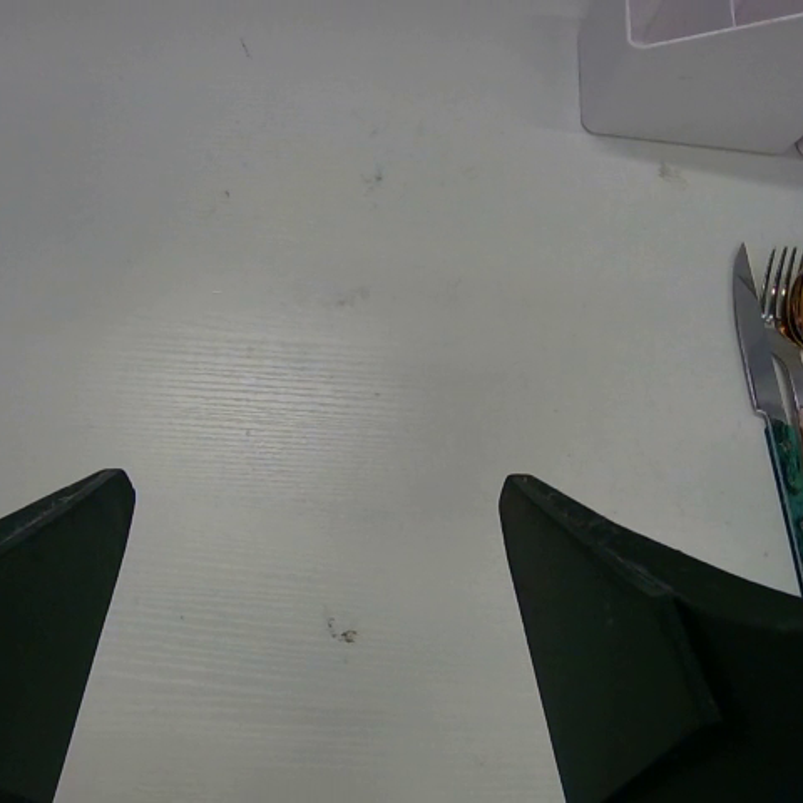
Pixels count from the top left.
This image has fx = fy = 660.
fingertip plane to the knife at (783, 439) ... 140 mm
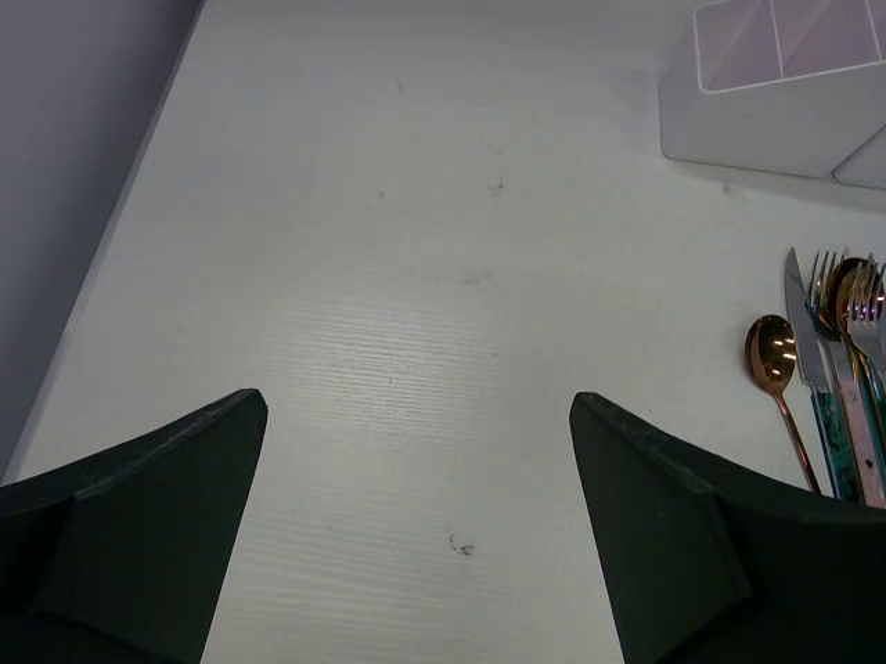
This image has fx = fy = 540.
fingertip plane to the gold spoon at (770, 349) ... 146 mm
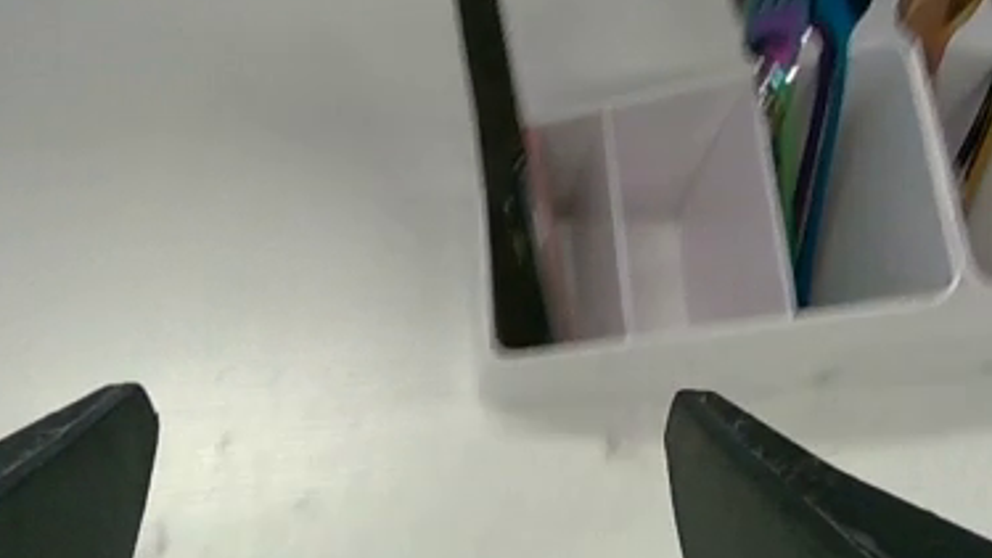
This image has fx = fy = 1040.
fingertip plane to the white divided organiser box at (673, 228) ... 212 mm
